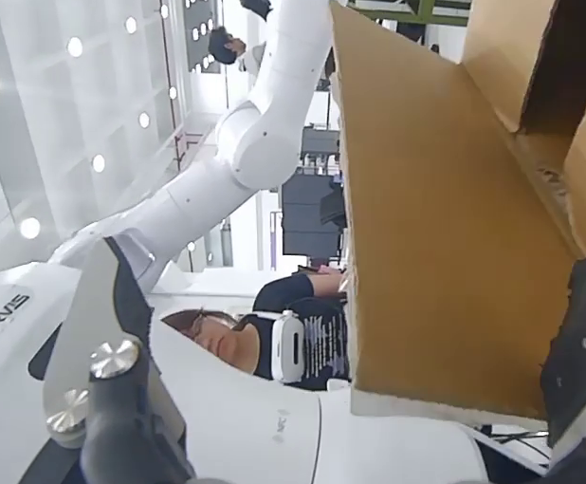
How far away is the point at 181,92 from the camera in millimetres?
7101

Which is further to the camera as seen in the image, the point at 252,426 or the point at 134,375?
the point at 252,426

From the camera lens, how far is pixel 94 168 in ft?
20.22

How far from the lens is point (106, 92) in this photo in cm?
606.5

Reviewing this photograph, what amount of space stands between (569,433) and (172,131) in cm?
768.0

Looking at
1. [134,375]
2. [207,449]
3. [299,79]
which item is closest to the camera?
[134,375]

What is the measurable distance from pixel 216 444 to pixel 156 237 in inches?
12.94

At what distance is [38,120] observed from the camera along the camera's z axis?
17.168ft

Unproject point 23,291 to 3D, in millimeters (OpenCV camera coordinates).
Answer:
(-253, 46, 464)

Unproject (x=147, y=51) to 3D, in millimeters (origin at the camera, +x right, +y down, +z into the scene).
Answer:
(-2059, -2698, 6568)

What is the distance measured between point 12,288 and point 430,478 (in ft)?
1.46

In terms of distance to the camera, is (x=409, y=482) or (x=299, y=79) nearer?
(x=409, y=482)

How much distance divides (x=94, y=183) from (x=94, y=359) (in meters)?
6.66

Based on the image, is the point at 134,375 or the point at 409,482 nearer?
the point at 134,375

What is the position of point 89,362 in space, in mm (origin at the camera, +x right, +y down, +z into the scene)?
(-39, 23, 96)

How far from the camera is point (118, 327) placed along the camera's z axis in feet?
0.33

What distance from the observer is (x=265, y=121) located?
597 millimetres

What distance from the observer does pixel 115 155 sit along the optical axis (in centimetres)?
642.0

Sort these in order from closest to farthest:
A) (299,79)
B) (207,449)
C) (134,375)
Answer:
1. (134,375)
2. (207,449)
3. (299,79)

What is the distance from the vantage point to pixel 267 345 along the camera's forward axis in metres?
1.26

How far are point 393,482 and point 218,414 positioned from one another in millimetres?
182

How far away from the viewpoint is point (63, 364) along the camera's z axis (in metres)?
0.10

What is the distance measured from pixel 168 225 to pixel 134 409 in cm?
61.1
